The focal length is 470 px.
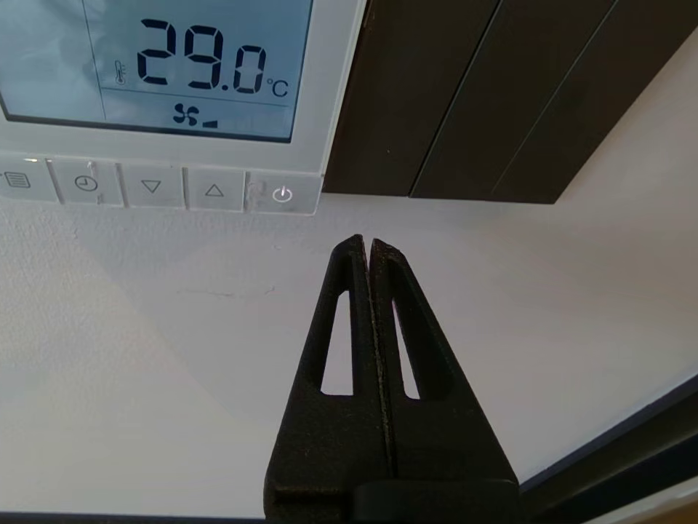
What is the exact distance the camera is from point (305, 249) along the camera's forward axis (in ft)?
0.550

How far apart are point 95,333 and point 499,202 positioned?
0.534ft

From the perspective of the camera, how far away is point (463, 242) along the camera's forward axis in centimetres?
18.3

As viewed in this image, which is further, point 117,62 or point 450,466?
point 117,62

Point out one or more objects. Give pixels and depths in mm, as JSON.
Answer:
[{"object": "grey switch plate", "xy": [487, 95], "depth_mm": 123}]

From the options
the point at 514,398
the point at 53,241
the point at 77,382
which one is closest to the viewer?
the point at 53,241

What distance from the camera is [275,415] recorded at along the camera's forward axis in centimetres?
26.3

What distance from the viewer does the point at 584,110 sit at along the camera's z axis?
0.436ft

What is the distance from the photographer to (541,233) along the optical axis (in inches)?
7.42

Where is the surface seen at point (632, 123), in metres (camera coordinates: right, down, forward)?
(0.091, -0.044, 0.155)

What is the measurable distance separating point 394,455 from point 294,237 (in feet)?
0.326

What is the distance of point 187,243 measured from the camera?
15.8 centimetres

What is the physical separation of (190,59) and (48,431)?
216 mm

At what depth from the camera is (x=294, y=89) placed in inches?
4.21

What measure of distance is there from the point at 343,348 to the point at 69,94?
16.3 centimetres

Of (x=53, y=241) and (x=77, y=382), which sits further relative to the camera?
(x=77, y=382)

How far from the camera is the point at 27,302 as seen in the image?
16.4 centimetres

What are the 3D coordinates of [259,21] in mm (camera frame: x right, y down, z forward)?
(-18, -48, 94)
